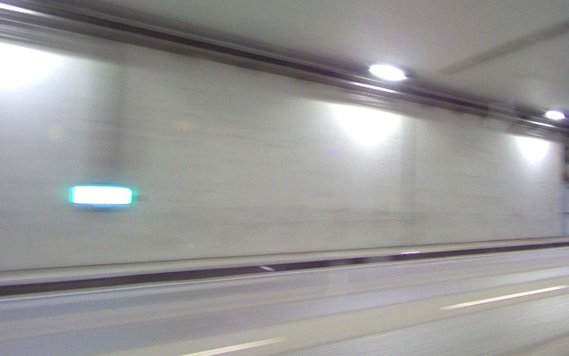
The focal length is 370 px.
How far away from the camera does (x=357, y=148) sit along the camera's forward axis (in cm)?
1055

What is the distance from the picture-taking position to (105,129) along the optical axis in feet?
25.3

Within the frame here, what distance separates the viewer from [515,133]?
46.0 feet

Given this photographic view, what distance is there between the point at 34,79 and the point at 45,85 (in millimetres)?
181

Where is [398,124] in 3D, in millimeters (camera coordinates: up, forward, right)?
(1567, 11292, 3525)

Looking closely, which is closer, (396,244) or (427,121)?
(396,244)

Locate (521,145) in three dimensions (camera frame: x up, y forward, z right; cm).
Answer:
(125, 1419, 940)

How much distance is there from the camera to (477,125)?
13007 mm

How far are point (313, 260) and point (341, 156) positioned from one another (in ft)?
10.6

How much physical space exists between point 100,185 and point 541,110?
15.9m

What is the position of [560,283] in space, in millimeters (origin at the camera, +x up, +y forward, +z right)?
(-1818, 6294, 5002)

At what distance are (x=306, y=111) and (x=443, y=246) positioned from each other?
17.4 ft

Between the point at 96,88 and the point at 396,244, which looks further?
the point at 396,244

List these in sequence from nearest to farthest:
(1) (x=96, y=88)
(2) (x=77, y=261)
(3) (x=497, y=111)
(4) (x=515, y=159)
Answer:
1. (2) (x=77, y=261)
2. (1) (x=96, y=88)
3. (3) (x=497, y=111)
4. (4) (x=515, y=159)

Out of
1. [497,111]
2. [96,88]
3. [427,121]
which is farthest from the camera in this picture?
[497,111]

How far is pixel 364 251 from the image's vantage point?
8.92m

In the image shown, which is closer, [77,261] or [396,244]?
[77,261]

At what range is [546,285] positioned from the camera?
20.1 feet

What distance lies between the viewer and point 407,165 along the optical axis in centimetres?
1144

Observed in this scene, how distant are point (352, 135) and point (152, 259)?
6052 mm

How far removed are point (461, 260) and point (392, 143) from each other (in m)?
3.97

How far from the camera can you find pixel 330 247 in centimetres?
937

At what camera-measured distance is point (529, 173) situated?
47.3ft
